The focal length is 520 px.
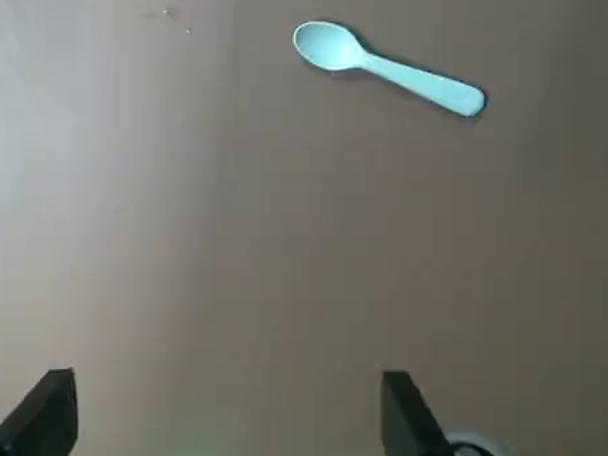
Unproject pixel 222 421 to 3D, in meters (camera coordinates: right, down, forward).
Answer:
(-0.083, 0.194, 0.526)

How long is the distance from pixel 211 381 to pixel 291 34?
0.331 metres

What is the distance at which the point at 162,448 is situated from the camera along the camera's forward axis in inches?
21.12

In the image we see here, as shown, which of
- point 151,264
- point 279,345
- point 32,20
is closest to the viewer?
point 32,20

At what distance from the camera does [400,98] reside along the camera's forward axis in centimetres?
41.5

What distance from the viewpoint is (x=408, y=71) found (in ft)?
1.316

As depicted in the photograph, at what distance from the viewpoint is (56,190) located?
0.432 m

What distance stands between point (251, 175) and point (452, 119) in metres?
0.169

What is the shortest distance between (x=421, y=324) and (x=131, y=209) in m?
0.282

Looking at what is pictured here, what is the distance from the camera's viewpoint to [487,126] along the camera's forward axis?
426 mm

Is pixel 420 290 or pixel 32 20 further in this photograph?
pixel 420 290

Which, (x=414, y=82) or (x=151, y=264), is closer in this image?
(x=414, y=82)

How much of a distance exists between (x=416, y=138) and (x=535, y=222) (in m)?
0.129

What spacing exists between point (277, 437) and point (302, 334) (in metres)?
0.123

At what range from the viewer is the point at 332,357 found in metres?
0.502

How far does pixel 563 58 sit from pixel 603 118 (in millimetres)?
61

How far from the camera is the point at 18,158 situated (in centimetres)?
42.0

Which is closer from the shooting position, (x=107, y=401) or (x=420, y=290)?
(x=420, y=290)

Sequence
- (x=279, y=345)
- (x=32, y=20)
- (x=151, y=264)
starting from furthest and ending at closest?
1. (x=279, y=345)
2. (x=151, y=264)
3. (x=32, y=20)

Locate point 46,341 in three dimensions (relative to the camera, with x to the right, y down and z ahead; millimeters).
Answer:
(-249, 110, 486)

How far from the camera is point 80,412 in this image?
0.517 meters

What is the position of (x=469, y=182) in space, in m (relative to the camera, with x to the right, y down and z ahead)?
(0.137, -0.039, 0.443)

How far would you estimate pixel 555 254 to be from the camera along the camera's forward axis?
470 mm
